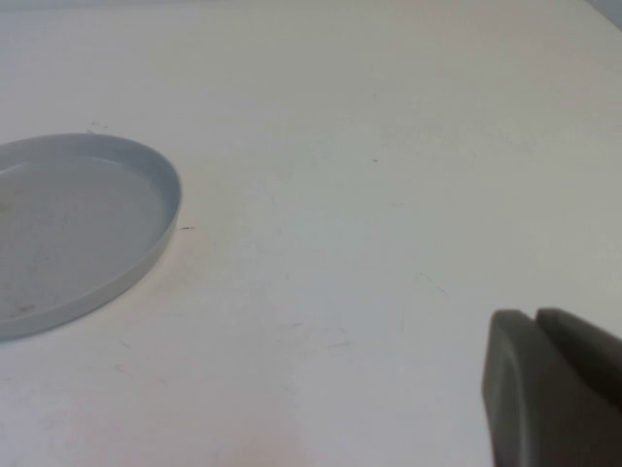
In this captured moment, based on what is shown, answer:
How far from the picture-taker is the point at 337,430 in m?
0.269

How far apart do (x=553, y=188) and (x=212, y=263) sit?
24.3 cm

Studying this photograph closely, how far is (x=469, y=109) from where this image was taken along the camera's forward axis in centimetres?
50.7

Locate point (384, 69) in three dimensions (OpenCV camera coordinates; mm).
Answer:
(72, -170, 570)

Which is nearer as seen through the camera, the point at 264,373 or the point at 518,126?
the point at 264,373

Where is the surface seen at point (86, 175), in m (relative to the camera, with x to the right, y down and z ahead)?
(-0.159, -0.050, 0.424)

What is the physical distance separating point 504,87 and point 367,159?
0.588 feet

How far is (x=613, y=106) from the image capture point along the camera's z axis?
508 mm

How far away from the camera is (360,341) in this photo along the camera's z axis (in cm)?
30.9

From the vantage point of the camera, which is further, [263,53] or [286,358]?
[263,53]

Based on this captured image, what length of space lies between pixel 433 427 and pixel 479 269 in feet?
0.380

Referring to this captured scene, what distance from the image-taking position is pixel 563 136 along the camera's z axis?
47.0cm

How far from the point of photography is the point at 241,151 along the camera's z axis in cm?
45.5

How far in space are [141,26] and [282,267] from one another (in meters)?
0.433

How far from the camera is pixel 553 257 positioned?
1.178ft

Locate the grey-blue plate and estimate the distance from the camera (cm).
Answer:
(79, 224), 38.2 cm

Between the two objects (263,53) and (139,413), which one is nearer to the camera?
(139,413)

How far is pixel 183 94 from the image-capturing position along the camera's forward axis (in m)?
0.530
